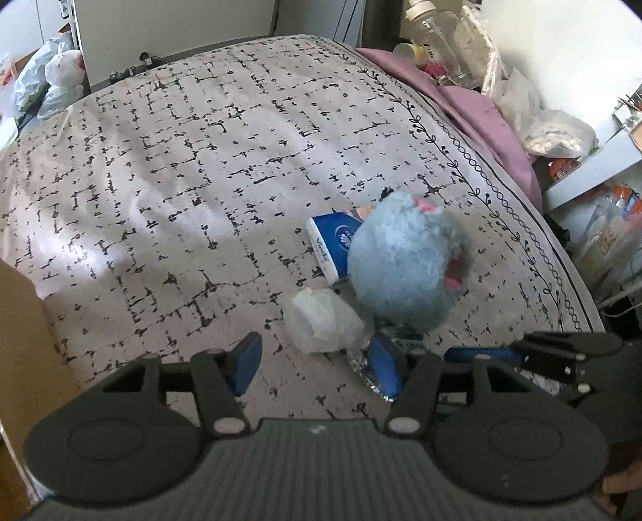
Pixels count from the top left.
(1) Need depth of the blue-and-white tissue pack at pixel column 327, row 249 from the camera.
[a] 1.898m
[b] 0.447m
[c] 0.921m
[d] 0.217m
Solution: d
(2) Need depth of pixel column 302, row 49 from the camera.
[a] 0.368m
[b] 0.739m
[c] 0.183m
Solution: a
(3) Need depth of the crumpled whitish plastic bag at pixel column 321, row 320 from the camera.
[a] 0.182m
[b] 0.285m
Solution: a
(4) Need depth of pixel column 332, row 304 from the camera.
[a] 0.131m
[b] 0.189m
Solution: b
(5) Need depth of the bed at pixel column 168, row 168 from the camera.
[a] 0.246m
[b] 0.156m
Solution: a
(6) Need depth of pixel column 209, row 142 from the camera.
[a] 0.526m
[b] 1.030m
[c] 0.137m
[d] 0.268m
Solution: d
